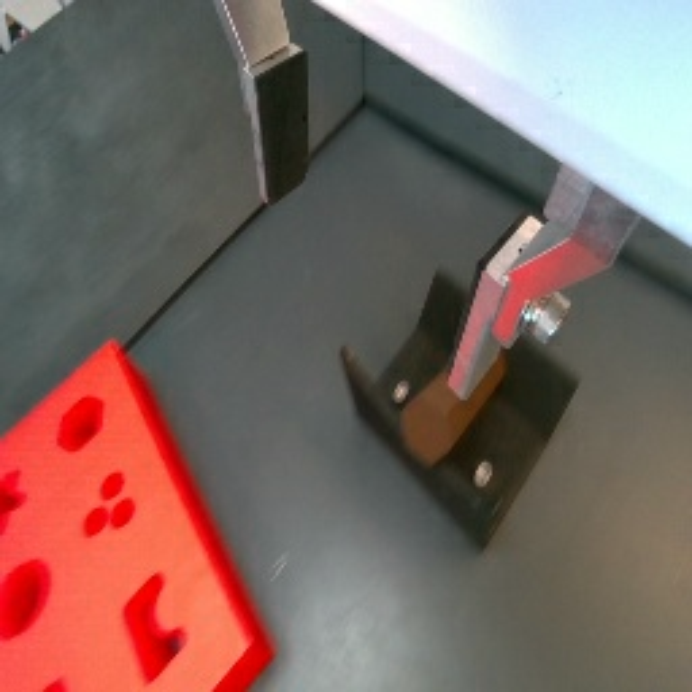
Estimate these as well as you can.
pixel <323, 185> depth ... 45.8 cm
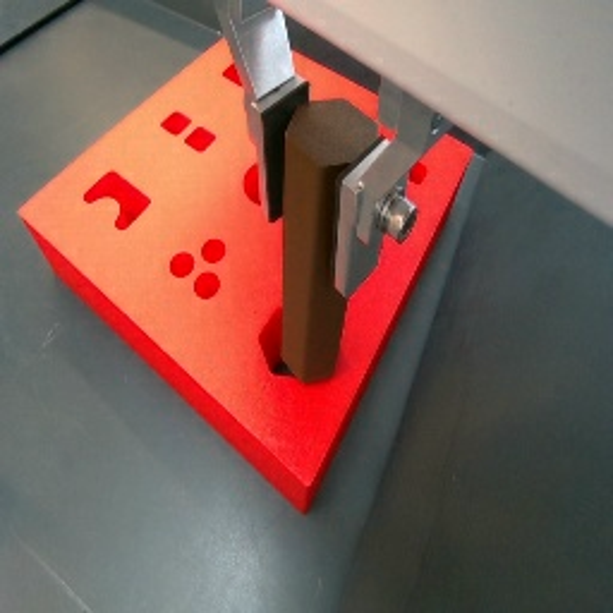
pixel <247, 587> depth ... 19.9 cm
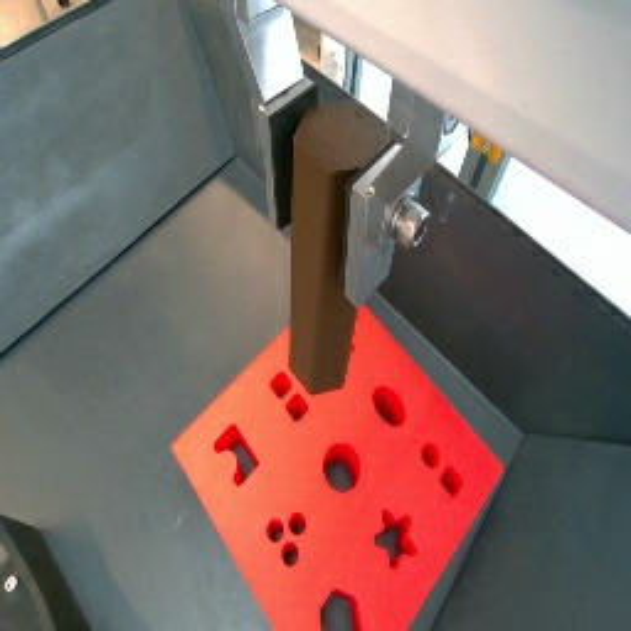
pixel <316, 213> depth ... 13.2 cm
